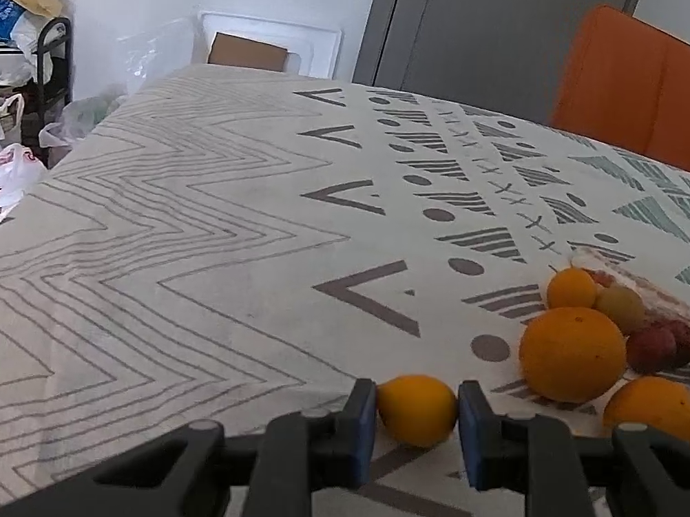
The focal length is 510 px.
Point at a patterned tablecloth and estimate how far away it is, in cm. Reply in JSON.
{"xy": [164, 225], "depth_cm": 21.5}
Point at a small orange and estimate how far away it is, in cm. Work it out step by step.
Position in the image: (417, 409)
Endpoints: (416, 374), (416, 448)
Apparent size = 448 - 374 = 74 px
True size ≈ 2.1 cm
Depth = focal length * true size / apparent size = 510 * 2.1 / 74 = 14.5 cm
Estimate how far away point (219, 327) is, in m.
0.178
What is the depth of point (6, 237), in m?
0.175
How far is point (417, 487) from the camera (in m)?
0.153
